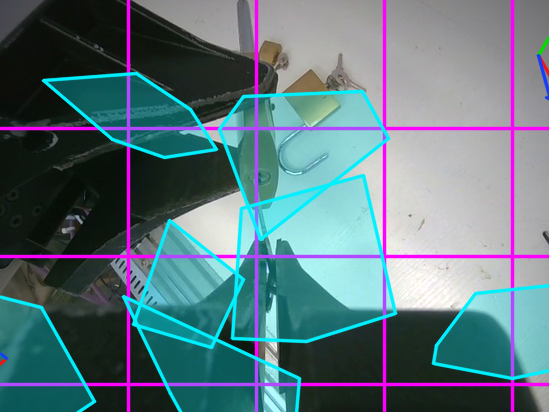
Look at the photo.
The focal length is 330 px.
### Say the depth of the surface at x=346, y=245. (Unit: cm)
42.2cm

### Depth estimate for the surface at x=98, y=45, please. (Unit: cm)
12.7cm

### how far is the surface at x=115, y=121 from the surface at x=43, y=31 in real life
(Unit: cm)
4.1cm

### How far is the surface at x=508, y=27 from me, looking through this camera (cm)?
38.6cm

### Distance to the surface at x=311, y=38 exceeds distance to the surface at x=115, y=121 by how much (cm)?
35.0cm

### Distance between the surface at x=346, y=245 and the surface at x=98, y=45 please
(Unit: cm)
35.1cm

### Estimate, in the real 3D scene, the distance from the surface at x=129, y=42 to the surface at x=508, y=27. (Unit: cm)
44.2cm

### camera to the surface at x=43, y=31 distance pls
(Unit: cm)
11.3cm

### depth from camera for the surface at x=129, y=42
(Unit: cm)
12.8cm

